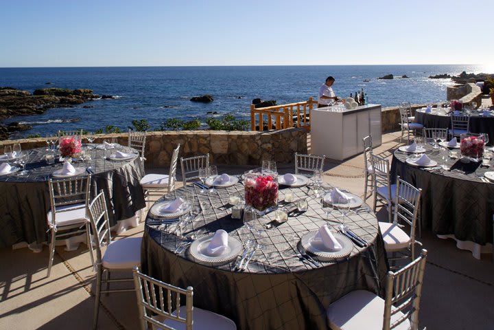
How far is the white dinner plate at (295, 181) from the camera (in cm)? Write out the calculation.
Edges: (278, 178), (308, 182)
Actual size: about 30.0 cm
Apparent size = sqrt((308 - 278)^2 + (182 - 178)^2) = 30 px
Focal length: about 380 px
Distance from the camera = focal length * actual size / apparent size = 380 * 30.0 / 30 = 380.0 cm
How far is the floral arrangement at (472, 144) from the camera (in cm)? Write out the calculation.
Edges: (472, 133), (472, 158)
Actual size: about 28.8 cm
Apparent size = 158 - 133 = 25 px
Distance from the camera = focal length * actual size / apparent size = 380 * 28.8 / 25 = 437.8 cm
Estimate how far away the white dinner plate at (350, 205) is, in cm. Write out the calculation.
Edges: (321, 201), (363, 200)
Actual size: about 34.1 cm
Apparent size = sqrt((363 - 321)^2 + (201 - 200)^2) = 42 px
Distance from the camera = focal length * actual size / apparent size = 380 * 34.1 / 42 = 308.5 cm
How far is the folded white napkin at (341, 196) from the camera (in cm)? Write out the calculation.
Edges: (330, 197), (350, 197)
Actual size: about 16.7 cm
Apparent size = 350 - 330 = 20 px
Distance from the camera = focal length * actual size / apparent size = 380 * 16.7 / 20 = 317.3 cm
